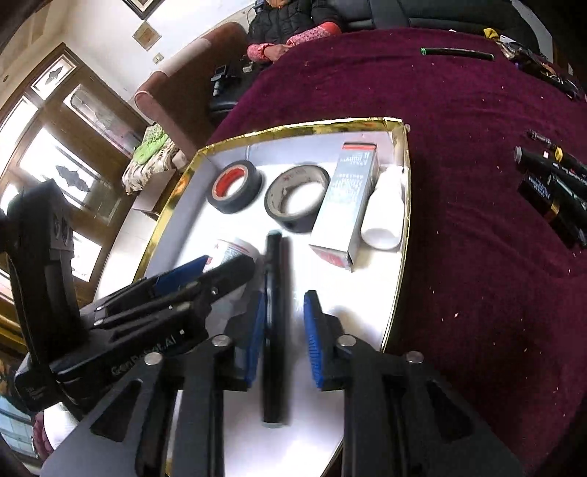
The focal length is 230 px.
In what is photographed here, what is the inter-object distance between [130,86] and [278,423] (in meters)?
3.19

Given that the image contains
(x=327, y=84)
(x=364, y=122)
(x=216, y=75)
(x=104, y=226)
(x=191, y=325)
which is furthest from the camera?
(x=104, y=226)

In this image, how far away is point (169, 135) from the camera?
1075mm

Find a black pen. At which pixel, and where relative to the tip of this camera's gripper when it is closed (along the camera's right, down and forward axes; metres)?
(274, 323), offset (-0.006, 0.014, 0.006)

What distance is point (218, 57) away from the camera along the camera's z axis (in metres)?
1.01

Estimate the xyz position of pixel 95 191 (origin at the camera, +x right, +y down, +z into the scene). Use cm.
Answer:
(-221.3, -60.3, 195.3)

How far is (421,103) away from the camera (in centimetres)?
16.3

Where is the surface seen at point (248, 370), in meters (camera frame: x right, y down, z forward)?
(-0.011, 0.043, 0.068)

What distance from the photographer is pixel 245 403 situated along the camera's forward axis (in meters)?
0.12

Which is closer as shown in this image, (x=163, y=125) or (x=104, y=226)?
(x=163, y=125)

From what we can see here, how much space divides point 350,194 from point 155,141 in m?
2.12

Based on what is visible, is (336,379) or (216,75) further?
(216,75)

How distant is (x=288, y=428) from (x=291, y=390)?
0.088 ft

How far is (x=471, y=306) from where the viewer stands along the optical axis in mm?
89

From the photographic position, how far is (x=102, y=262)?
6.904 ft

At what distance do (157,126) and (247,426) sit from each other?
244.0 cm

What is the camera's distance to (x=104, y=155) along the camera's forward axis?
1964 millimetres

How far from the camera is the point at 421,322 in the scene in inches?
3.99
